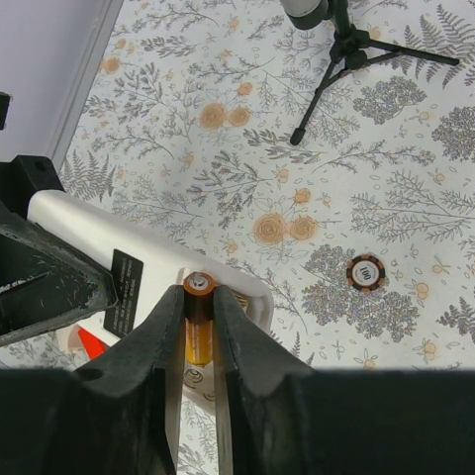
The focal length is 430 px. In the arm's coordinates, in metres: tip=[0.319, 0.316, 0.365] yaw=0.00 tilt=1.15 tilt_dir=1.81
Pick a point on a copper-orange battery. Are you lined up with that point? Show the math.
Copper-orange battery: at (198, 284)
Going straight down, the gripper lands at: (354, 322)
Gap right in the image ≈ 0.005 m (as if seen from straight overhead; perspective puts the point's pixel left of the landing spot)
Gap up in the image ≈ 0.003 m
Image right, in the arm's axes = (cos(yaw), sin(yaw)) = (cos(0.00), sin(0.00)) = (1.000, 0.000)
Image up, in the arm's axes = (-sin(yaw), cos(yaw)) = (0.000, 1.000)
Move = gap right × image right + gap up × image up = 0.005 × (1.000, 0.000) + 0.003 × (0.000, 1.000) = (0.005, 0.003) m
Goal = tip + move = (0.319, 0.316) + (0.005, 0.003) = (0.324, 0.319) m
Distance to move = √(0.005² + 0.003²) = 0.006 m
Lined up (within 0.02 m)? 0.006 < 0.02, so yes
